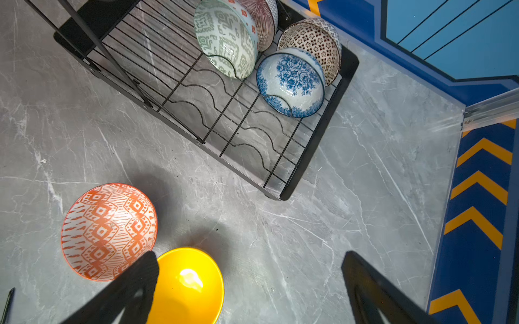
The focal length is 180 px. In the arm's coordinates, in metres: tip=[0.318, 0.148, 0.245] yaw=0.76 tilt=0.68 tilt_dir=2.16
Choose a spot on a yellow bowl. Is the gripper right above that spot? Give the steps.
Yellow bowl: at (188, 297)
Where the gripper would land: (233, 215)
Offset right in the image ≈ -0.067 m
Offset up in the image ≈ -0.111 m
Image right, in the arm's axes = (cos(yaw), sin(yaw)) = (cos(0.76), sin(0.76)) = (0.725, 0.689)
Image up, in the arm's axes = (-sin(yaw), cos(yaw)) = (-0.689, 0.725)
Move = offset right × image right + offset up × image up = -0.067 × (0.725, 0.689) + (-0.111) × (-0.689, 0.725) = (0.028, -0.127) m
Target = tip + move = (0.318, 0.148) + (0.028, -0.127) = (0.346, 0.021) m
Distance to move = √(0.028² + (-0.127)²) = 0.130 m
Lined up (within 0.02 m)? 0.130 ≥ 0.02, so no
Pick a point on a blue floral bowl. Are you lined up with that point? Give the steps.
Blue floral bowl: at (290, 85)
Where the gripper would land: (233, 215)
Offset right in the image ≈ 0.103 m
Offset up in the image ≈ 0.220 m
Image right, in the arm's axes = (cos(yaw), sin(yaw)) = (cos(0.76), sin(0.76)) = (0.725, 0.689)
Image up, in the arm's axes = (-sin(yaw), cos(yaw)) = (-0.689, 0.725)
Move = offset right × image right + offset up × image up = 0.103 × (0.725, 0.689) + 0.220 × (-0.689, 0.725) = (-0.077, 0.230) m
Target = tip + move = (0.318, 0.148) + (-0.077, 0.230) = (0.241, 0.378) m
Distance to move = √((-0.077)² + 0.230²) = 0.243 m
Lined up (within 0.02 m)? 0.243 ≥ 0.02, so no
